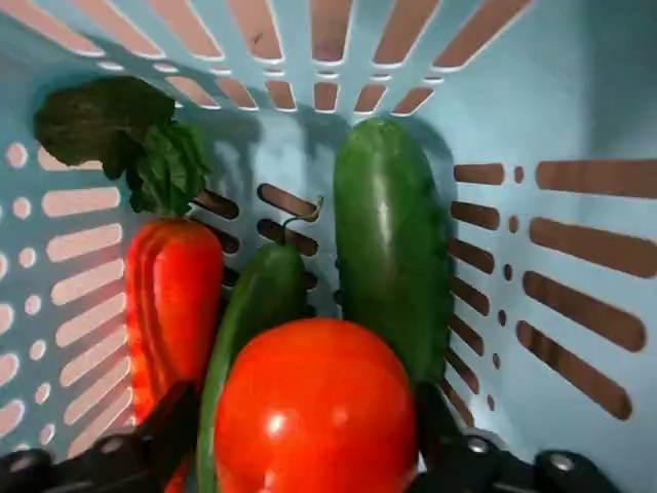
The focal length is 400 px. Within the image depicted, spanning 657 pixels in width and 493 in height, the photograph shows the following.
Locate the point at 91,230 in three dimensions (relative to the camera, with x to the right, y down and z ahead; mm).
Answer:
(-99, -7, 164)

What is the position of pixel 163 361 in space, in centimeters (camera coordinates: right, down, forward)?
(-7.4, 5.0, 17.7)

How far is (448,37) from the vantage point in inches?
3.78

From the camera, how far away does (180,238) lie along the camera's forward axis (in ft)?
0.549

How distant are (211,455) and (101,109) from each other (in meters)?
0.150

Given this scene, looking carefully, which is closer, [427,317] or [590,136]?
[590,136]

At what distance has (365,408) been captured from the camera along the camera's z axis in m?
0.120

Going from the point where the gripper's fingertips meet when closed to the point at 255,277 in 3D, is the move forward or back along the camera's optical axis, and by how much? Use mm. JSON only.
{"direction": "forward", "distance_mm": 21}

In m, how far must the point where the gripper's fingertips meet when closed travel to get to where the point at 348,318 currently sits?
0.040

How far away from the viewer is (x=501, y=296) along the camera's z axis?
0.141 metres

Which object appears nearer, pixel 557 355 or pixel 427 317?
pixel 557 355

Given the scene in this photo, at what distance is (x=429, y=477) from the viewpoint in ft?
0.281

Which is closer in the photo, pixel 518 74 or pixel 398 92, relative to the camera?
pixel 518 74

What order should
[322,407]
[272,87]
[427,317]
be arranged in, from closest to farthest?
[322,407]
[272,87]
[427,317]

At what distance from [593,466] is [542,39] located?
3.89 inches

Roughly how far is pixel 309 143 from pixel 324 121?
13 mm

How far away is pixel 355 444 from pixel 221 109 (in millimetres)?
142

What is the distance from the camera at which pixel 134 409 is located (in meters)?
0.198

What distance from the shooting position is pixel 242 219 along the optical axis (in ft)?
0.660

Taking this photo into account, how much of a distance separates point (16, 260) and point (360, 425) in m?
0.121

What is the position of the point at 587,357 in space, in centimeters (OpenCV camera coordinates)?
(6.6, 2.8, 10.0)

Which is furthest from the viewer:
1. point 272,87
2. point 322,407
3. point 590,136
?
point 272,87

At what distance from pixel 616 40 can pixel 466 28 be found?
30mm

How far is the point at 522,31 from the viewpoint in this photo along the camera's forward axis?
3.42 inches

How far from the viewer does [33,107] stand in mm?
124

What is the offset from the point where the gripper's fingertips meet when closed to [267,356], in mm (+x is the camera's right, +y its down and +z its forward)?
(-12, -18, -22)

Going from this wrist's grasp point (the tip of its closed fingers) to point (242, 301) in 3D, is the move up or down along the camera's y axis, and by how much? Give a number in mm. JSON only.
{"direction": "up", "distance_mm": 31}
